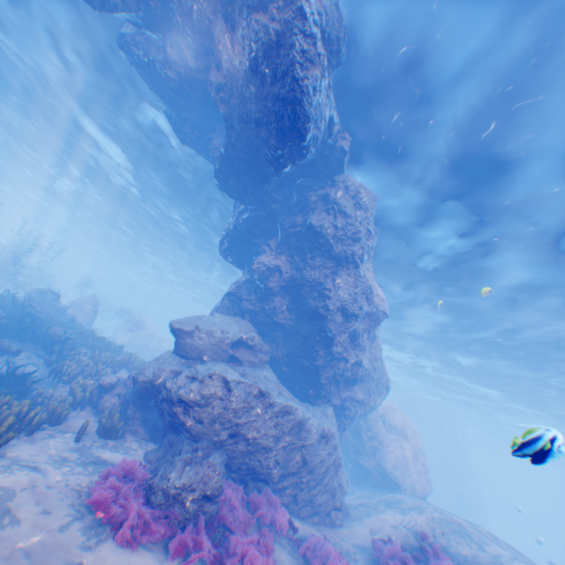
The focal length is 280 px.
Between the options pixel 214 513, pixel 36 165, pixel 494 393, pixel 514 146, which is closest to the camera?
pixel 214 513

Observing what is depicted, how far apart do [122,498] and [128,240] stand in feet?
115

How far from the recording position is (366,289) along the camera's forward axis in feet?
38.8

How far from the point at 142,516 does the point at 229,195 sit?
10.9 metres

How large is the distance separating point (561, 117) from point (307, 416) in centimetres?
1150

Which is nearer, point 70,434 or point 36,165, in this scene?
point 70,434

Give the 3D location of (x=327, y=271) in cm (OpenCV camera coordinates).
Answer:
(185, -45, 1150)

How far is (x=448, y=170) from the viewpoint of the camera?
410 inches

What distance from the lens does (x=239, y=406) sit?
8.20 m

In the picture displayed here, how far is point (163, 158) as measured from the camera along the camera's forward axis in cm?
1703

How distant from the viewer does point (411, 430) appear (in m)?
19.3

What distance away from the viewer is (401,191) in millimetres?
12039

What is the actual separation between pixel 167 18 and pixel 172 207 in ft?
50.5

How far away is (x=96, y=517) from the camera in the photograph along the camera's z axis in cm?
539

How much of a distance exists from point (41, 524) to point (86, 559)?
921 millimetres

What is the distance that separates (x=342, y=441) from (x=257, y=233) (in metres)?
12.1

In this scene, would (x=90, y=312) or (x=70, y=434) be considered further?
(x=90, y=312)

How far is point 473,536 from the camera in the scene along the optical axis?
1025 cm

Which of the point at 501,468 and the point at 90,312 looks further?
the point at 501,468

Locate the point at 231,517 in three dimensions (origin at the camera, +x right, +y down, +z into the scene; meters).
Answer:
(-1.24, 5.73, 6.88)

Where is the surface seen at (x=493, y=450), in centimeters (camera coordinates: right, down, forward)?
(4460, 3548, 5959)

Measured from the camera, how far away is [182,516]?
609cm

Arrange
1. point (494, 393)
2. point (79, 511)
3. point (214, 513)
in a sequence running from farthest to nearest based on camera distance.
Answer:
1. point (494, 393)
2. point (214, 513)
3. point (79, 511)
